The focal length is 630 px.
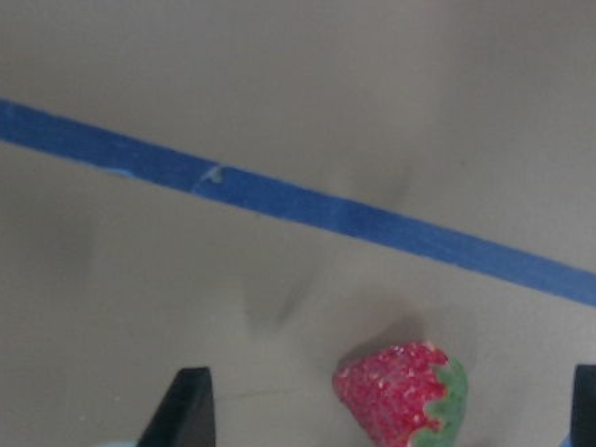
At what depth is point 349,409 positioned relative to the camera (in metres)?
0.174

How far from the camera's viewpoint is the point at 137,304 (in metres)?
0.168

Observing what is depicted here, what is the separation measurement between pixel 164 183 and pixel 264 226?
26 mm

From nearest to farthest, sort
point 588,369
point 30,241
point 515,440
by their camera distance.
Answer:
1. point 588,369
2. point 30,241
3. point 515,440

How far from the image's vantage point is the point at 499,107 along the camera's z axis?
15.1cm

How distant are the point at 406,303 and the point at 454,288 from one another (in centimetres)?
1.4

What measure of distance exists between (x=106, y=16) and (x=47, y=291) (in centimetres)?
7.1

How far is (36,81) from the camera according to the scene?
0.143 meters

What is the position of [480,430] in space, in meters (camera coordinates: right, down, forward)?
(0.058, 0.066, 0.196)

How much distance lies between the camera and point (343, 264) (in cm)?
16.7

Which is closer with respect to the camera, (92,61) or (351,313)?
(92,61)

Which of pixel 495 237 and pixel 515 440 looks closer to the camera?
pixel 495 237

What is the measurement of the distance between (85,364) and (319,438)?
0.072m

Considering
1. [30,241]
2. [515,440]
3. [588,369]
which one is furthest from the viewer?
[515,440]

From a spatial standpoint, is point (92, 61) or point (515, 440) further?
point (515, 440)

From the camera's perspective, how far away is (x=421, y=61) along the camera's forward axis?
145mm

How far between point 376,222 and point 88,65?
0.077m

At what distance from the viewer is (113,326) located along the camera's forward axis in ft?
0.560

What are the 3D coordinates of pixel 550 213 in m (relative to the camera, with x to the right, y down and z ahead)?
(0.068, -0.003, 0.164)

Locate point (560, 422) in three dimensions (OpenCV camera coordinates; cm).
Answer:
(8.5, 6.4, 19.7)

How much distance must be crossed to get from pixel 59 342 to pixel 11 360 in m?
0.014

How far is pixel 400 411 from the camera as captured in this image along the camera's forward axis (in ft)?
0.512

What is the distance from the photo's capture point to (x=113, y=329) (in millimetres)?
171
